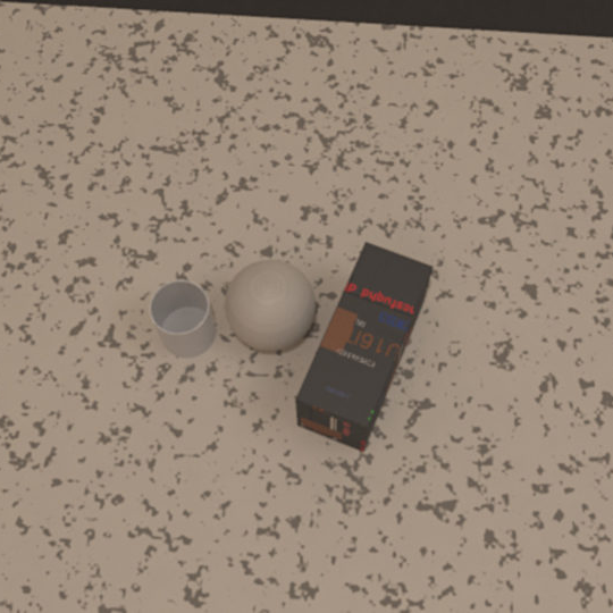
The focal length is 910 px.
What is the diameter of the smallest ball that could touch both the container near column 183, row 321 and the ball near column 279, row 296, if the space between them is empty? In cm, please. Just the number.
1.0
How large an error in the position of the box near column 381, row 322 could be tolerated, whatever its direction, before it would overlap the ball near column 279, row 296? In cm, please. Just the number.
1.7
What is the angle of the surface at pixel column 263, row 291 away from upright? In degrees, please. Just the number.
82
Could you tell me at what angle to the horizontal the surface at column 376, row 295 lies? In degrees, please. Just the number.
0
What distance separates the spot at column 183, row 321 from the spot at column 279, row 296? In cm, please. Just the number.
9.8
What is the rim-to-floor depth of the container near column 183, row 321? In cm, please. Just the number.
4.6
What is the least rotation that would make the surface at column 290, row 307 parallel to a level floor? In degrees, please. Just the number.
38
